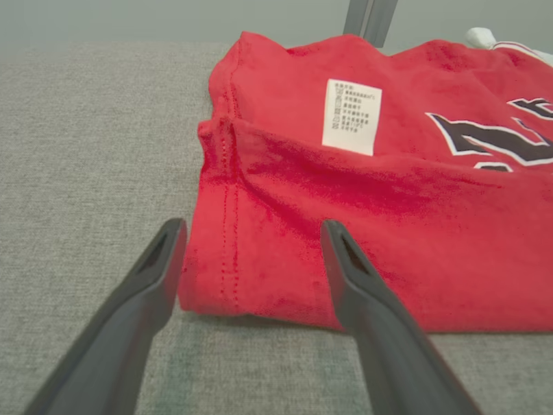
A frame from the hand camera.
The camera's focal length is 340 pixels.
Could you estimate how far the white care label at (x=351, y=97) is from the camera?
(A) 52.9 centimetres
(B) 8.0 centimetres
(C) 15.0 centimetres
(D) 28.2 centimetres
C
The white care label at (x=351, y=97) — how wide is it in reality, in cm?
2.5 centimetres
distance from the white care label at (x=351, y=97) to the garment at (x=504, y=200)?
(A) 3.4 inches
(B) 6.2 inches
A
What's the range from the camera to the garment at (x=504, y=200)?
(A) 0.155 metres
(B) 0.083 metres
A
